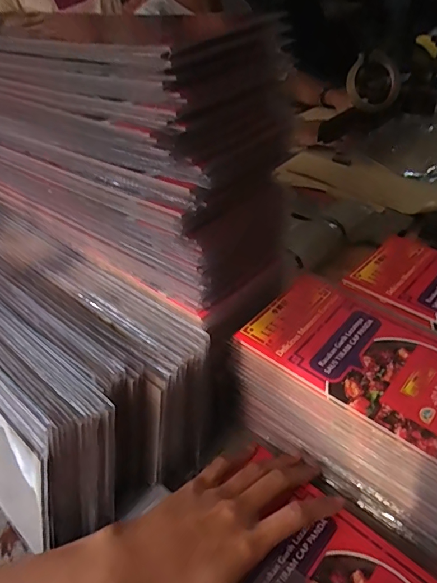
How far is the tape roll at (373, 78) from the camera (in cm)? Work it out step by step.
Edges: (373, 50), (373, 113)
Real size ≈ 11.0 cm
Size in pixels = 113 - 50 = 63 px
Focal length ≈ 440 px
Depth = focal length * real size / size in pixels = 440 * 11.0 / 63 = 76.8 cm
